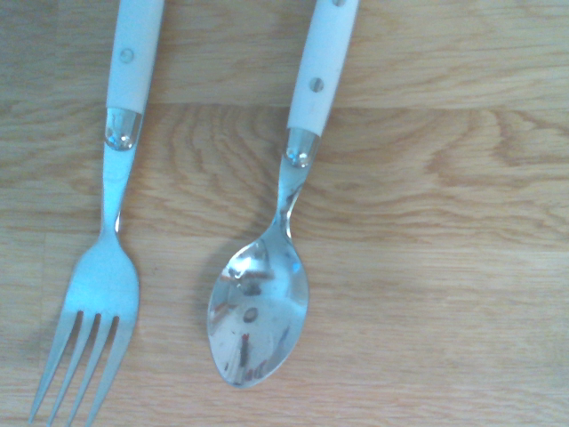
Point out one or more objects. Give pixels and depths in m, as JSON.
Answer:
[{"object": "spoon", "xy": [257, 321], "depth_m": 0.193}]

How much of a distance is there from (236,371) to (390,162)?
9.5 cm

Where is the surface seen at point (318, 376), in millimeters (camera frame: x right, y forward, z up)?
(12, 200, -62)

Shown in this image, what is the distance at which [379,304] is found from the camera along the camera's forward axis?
0.200 metres

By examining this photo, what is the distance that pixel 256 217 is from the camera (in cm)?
20.4

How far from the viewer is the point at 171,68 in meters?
0.205

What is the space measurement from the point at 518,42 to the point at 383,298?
0.107 m

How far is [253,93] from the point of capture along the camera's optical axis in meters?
0.204

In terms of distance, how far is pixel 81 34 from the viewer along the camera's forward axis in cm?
20.6

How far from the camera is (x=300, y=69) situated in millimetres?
190

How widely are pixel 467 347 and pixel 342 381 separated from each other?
4.7cm

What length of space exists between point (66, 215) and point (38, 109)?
0.042 meters

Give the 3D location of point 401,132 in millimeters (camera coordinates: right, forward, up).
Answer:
(43, 202, 28)

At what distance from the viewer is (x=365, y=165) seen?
202mm

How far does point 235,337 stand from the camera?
0.193 metres
